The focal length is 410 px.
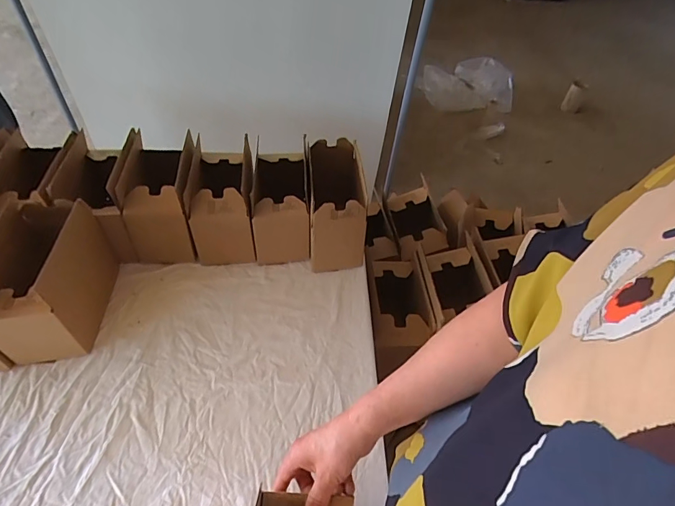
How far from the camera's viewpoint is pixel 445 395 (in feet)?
1.37

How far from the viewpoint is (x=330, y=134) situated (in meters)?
1.03

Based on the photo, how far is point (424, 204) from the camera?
1.14 metres

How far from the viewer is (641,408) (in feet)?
0.55

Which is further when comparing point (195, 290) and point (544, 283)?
point (195, 290)

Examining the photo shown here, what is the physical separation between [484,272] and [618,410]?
0.74 m

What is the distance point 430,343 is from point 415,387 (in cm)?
4.8

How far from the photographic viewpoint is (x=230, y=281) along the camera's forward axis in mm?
811

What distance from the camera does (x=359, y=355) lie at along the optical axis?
0.71m

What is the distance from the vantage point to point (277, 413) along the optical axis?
64.0 centimetres

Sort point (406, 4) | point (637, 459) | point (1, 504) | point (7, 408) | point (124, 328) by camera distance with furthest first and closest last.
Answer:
point (124, 328), point (7, 408), point (1, 504), point (406, 4), point (637, 459)

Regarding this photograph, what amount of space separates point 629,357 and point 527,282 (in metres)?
0.19

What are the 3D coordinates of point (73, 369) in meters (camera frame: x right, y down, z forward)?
(-0.427, 0.188, 0.666)

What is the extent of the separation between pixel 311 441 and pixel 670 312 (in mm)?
375

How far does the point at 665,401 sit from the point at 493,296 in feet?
0.83

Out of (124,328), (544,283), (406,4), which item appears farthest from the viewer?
(124,328)

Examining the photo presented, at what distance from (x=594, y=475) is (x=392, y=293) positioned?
73.3 cm

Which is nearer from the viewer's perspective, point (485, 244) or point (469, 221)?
point (485, 244)

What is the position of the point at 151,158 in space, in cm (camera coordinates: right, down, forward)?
(-37.6, -19.1, 83.2)

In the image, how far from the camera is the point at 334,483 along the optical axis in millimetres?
436

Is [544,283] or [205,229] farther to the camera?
[205,229]

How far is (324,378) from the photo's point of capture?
0.69m

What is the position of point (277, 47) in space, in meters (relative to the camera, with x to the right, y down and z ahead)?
(-0.104, -0.354, 0.707)
